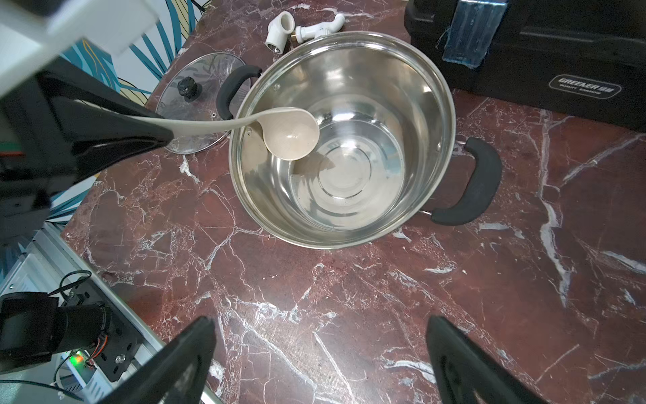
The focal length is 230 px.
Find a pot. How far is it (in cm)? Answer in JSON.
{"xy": [333, 199], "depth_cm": 36.0}
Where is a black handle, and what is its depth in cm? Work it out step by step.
Pixel: (474, 202)
Opposite edges: (452, 225), (491, 146)
Size in pixels = sqrt((491 - 452)**2 + (225 - 146)**2) = 88 px
True size ~ 7.6 cm
Depth = focal length * true size / size in pixels = 230 * 7.6 / 88 = 19.9 cm
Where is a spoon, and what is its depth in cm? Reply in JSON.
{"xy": [290, 127], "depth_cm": 33.9}
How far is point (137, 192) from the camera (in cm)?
47.8
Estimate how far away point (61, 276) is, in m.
0.46
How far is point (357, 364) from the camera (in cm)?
29.1
